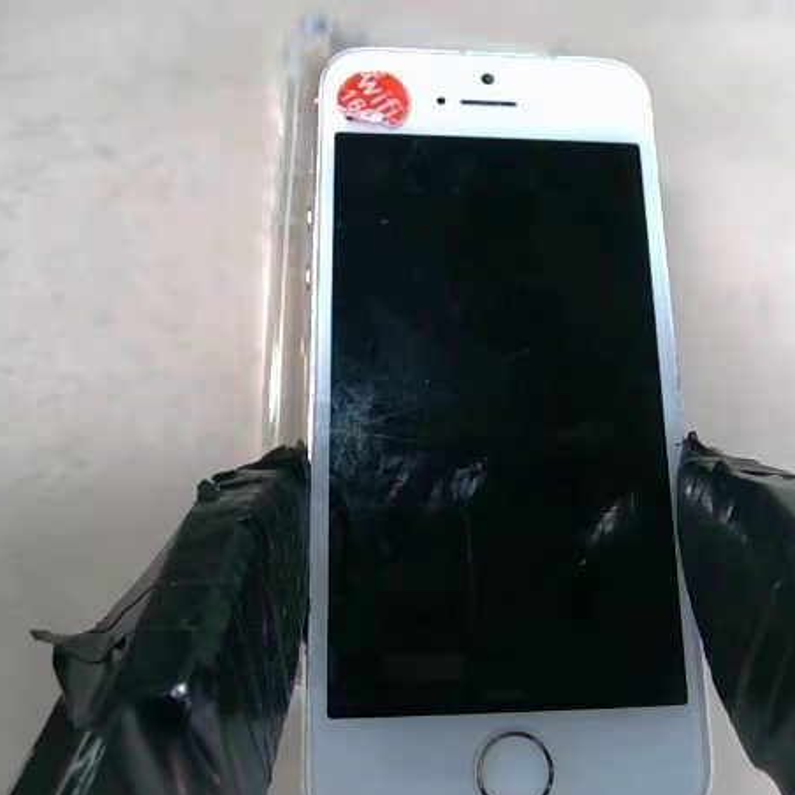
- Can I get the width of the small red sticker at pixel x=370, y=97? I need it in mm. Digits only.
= 11
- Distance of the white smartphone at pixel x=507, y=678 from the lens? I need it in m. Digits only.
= 0.092
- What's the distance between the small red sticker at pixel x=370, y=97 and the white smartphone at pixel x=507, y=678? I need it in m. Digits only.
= 0.089
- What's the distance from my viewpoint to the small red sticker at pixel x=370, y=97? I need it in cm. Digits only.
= 10.9
